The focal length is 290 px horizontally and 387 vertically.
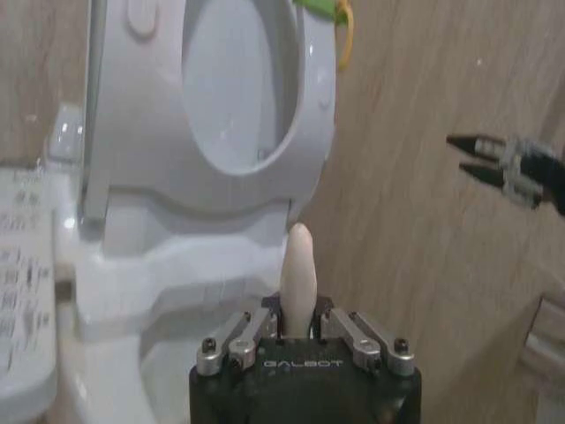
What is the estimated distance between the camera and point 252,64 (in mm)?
458

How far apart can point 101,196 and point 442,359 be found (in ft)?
2.317

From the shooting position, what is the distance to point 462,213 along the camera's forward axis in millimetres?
623

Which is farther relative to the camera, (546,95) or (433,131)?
(433,131)

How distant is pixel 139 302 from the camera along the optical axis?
391 millimetres

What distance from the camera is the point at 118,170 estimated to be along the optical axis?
1.172 feet

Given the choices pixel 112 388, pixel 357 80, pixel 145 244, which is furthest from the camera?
pixel 357 80

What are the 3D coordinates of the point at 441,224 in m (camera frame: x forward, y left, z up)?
(0.651, -0.362, -0.023)

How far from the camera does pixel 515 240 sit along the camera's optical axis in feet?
1.824

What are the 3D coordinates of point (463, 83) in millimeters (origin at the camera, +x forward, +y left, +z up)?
(626, -395, 211)

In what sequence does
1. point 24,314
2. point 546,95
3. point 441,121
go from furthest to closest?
point 441,121 > point 546,95 > point 24,314

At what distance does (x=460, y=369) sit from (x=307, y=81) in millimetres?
563

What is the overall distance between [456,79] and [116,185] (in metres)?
0.687

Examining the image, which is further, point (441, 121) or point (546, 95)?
point (441, 121)

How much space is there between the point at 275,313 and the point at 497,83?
0.650 metres

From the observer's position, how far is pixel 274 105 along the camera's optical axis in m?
0.477

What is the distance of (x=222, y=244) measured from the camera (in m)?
0.512

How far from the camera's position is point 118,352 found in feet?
1.162

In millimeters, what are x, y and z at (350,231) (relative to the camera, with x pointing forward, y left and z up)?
(820, -189, -43)

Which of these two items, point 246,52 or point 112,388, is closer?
point 112,388

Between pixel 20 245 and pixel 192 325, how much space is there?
24.6cm

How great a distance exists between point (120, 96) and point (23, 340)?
0.198 metres

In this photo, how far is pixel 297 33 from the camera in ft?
1.484
